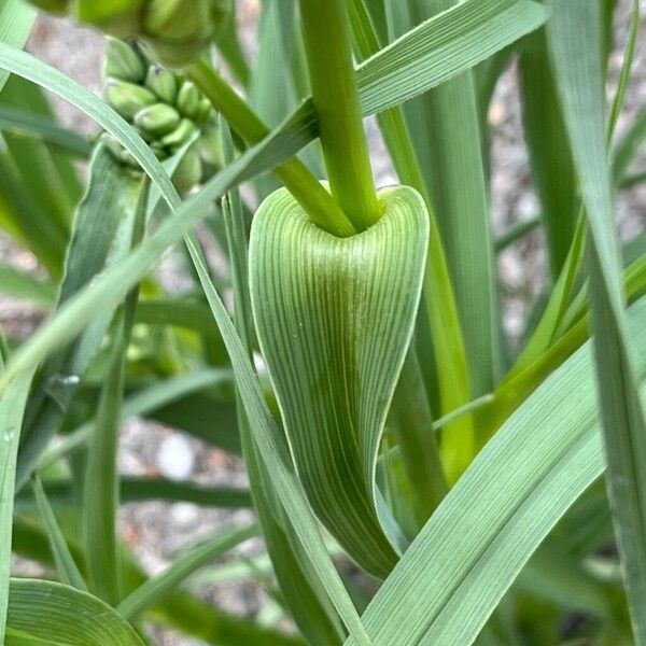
Question: Measure the curved leaf near column 340, row 349 to the green stem near column 255, row 135, straight line. [metres] Use a full sentence.
Answer: In the real scene, the curved leaf near column 340, row 349 and the green stem near column 255, row 135 are separated by 0.039 m, point to point.

Question: Which of the green stem near column 255, row 135 and the flower bud cluster near column 157, row 108 is at the front, depth-wise? Use a full sentence.
Answer: Of the green stem near column 255, row 135 and the flower bud cluster near column 157, row 108, the shallower in depth is the green stem.

Question: How distant is the green bud near column 127, row 97 from the flower bud cluster near column 157, row 108 in metres? Use a full sentence.
Answer: The 3D distance between the flower bud cluster near column 157, row 108 and the green bud near column 127, row 97 comes to 0.007 m.

Question: How far away from the viewer does the light green leaf near column 111, row 420 sit in metres? Use a full sentence.
Answer: From where the picture was taken, the light green leaf near column 111, row 420 is about 0.290 m away.

Question: how far is point column 99, row 242 from the light green leaf near column 111, row 420 in real life
[metres] Use a full sentence.
Answer: The direct distance between the light green leaf near column 111, row 420 and point column 99, row 242 works out to 0.040 m.

Question: Determine whether the green bud near column 127, row 97 or the curved leaf near column 340, row 349 is closer to the camera. Use a full sentence.
Answer: Comparing the green bud near column 127, row 97 with the curved leaf near column 340, row 349, the nearer to the camera is the curved leaf.

Question: Tell me whether point column 57, row 403 is closer to the camera than point column 555, row 445. (Y/N)
Answer: N

Question: how far away is point column 99, row 242 from the camera in this shot
[metres] Use a full sentence.
Answer: Relative to the camera, point column 99, row 242 sits at a depth of 0.279 m.

